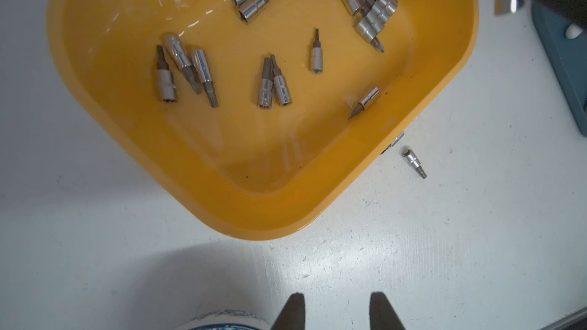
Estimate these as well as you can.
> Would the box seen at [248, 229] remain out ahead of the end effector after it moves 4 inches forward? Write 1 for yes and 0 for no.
0
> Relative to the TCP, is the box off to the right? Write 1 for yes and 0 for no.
0
